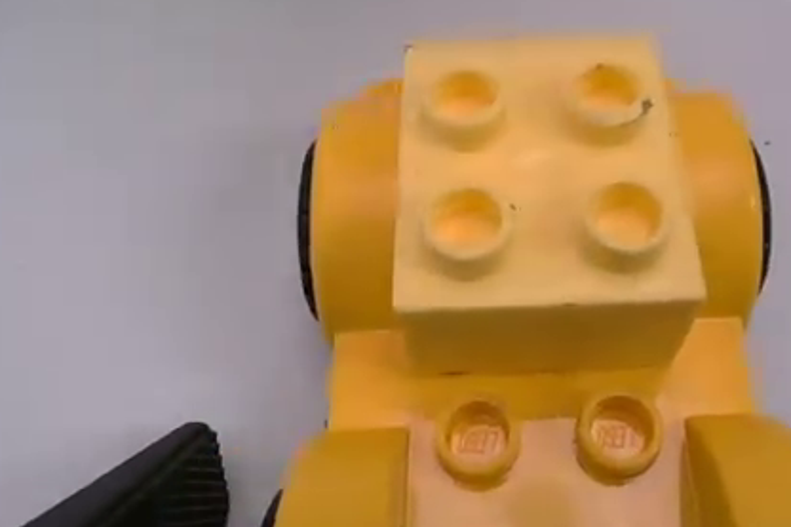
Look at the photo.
**Compute the up-down displacement of the yellow block located at [546, 233] from the gripper's pointing axis in the gripper's frame. Measure in m.**
up: 0.034

**Sideways distance, fingertips to the yellow block located at [546, 233] (m)?**
right: 0.004

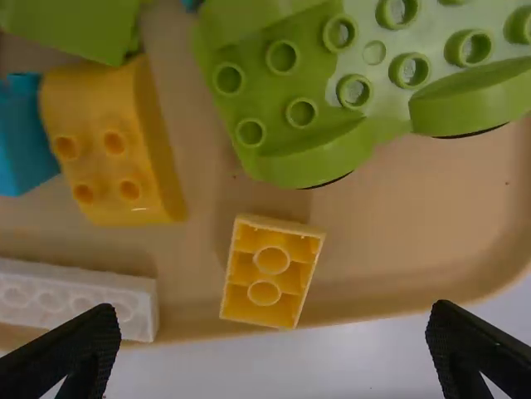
**Compute the up-down displacement of the yellow block located at [100, 111] from the gripper's pointing axis in the gripper's frame. Measure in m.**
up: 0.054

**Sideways distance, fingertips to the yellow block located at [100, 111] (m)?**
left: 0.054

